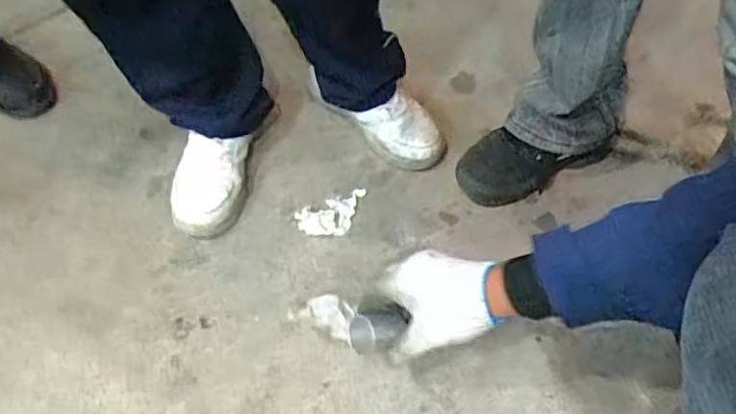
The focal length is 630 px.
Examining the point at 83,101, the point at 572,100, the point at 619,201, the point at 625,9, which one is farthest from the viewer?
the point at 83,101

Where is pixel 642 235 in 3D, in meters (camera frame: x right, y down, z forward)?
(0.214, 0.022, 0.487)

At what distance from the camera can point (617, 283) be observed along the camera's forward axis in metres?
0.501

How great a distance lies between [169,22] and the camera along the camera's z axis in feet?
2.312

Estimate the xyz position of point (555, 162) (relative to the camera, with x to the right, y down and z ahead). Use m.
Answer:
(0.253, -0.060, 0.841)

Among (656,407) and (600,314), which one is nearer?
(600,314)

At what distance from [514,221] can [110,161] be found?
56.2cm

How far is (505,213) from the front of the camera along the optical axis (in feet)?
2.776

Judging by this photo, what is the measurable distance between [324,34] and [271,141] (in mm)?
184

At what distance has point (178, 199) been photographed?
2.552ft

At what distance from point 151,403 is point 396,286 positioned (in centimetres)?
31.7

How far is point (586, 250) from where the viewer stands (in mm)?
506

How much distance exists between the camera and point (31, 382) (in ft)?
2.289

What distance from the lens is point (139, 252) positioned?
2.608 feet

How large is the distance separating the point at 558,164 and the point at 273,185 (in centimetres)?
38.8

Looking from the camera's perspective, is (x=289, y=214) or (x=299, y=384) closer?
(x=299, y=384)

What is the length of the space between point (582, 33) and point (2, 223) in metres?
0.758

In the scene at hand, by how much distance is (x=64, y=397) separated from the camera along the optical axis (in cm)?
69.4

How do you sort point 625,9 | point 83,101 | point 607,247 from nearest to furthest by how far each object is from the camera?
point 607,247
point 625,9
point 83,101

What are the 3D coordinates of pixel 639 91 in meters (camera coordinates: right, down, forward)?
(0.425, -0.180, 0.975)

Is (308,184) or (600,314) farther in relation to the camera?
(308,184)

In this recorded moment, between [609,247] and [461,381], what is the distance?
0.949 feet

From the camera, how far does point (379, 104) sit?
0.884 m
